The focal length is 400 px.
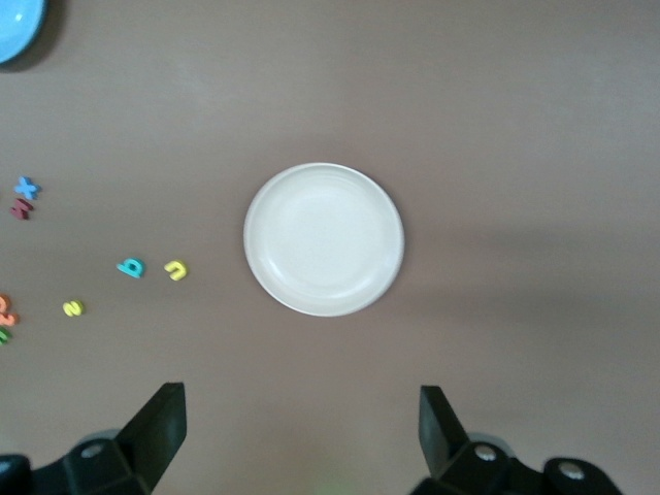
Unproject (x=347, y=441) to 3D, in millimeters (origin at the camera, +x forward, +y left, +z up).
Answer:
(608, -22, -295)

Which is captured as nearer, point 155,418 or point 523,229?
point 155,418

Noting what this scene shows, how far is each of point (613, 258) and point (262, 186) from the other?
0.458 metres

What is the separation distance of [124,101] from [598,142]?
0.587 metres

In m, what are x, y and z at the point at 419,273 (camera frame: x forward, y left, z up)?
(0.530, -0.115, -0.033)

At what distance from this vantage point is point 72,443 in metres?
0.654

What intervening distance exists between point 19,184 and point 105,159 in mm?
134

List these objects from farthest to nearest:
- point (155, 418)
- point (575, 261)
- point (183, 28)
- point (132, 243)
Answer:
point (132, 243) > point (575, 261) > point (183, 28) > point (155, 418)

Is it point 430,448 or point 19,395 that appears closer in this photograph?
point 430,448

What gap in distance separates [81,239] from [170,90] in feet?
0.811

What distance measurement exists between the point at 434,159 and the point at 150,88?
1.203 feet

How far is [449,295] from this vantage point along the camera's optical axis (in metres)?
0.535

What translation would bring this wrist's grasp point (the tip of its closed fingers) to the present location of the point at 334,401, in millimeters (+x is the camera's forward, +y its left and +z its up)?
(428, -14, -167)

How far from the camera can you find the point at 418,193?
1.653 ft

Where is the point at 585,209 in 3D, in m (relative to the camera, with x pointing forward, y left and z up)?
(0.492, -0.314, 0.049)

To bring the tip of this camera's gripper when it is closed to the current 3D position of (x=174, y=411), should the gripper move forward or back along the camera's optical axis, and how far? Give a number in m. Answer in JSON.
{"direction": "back", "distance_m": 0.023}

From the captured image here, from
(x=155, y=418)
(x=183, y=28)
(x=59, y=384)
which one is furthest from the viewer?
(x=59, y=384)

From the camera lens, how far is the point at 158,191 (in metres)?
0.531

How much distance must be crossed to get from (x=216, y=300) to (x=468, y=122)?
0.408m

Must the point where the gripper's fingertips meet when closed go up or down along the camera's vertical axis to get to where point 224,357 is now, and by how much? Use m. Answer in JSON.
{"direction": "down", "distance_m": 0.100}

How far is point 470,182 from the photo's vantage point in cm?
49.5

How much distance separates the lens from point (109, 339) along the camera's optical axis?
59.7cm

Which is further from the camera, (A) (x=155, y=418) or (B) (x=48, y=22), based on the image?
(B) (x=48, y=22)

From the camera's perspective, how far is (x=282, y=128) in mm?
497

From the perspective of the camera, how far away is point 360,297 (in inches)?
20.88

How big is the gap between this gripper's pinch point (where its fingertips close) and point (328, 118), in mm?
393

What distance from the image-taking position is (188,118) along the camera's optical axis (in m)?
0.503
